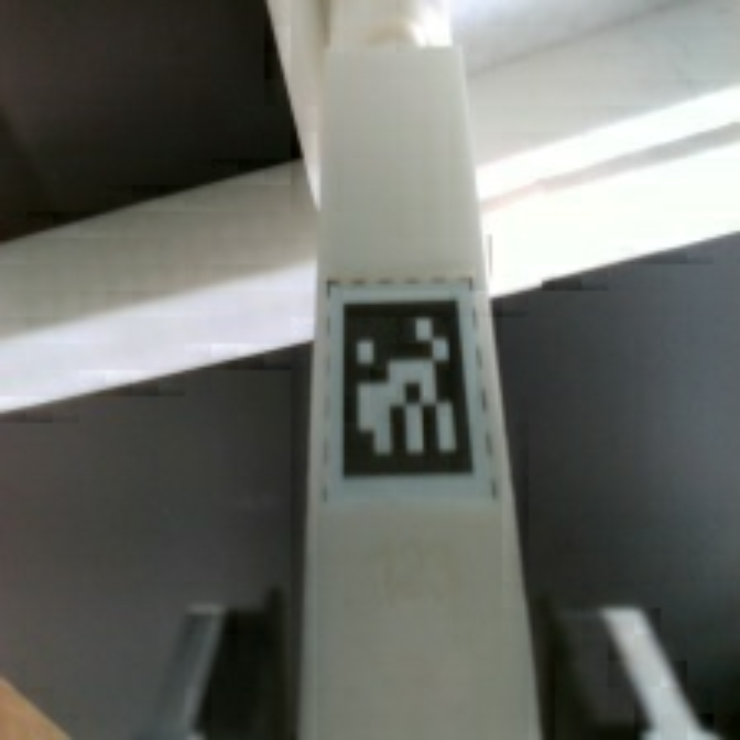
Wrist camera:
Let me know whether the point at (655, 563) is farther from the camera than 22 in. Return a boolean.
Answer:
False
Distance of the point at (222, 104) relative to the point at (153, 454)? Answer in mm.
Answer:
133
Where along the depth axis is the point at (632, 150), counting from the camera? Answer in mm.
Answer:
147
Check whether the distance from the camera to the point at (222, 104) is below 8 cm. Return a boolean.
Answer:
False
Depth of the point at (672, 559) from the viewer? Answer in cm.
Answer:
31.3
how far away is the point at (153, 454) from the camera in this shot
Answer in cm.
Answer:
26.5
